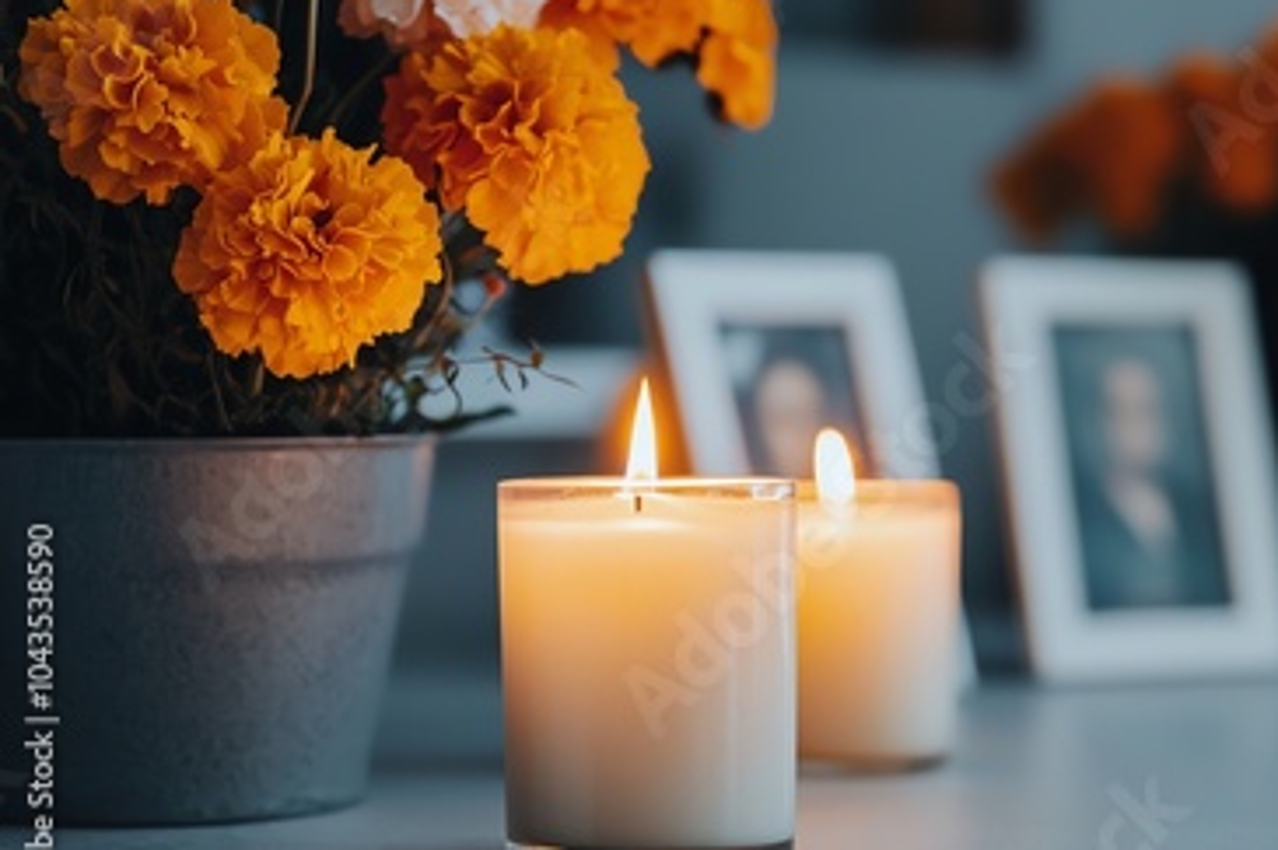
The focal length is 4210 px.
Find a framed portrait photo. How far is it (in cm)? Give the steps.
Location: (1139, 470)
Endpoints: (1094, 260), (1185, 673)
Size in the image = sqrt((1185 - 1094)^2 + (673 - 260)^2) = 423 px
Physical size: about 16.6 cm
Depth = focal length * physical size / size in the image = 4210 * 16.6 / 423 = 165.2 cm
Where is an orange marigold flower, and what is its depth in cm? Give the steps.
Location: (309, 253)
Endpoints: (187, 292), (435, 211)
Size in the image = sqrt((435 - 187)^2 + (292 - 211)^2) = 261 px
Physical size: about 7.4 cm
Depth = focal length * physical size / size in the image = 4210 * 7.4 / 261 = 119.4 cm
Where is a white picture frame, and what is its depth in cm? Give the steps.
Location: (793, 306)
Endpoints: (656, 253), (975, 662)
Size in the image = sqrt((975 - 656)^2 + (662 - 253)^2) = 519 px
Physical size: about 19.3 cm
Depth = focal length * physical size / size in the image = 4210 * 19.3 / 519 = 156.6 cm
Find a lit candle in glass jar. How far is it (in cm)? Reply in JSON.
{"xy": [649, 673], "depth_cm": 118.1}
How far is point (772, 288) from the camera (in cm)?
156.7
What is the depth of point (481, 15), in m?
1.239
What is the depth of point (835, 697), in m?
1.375
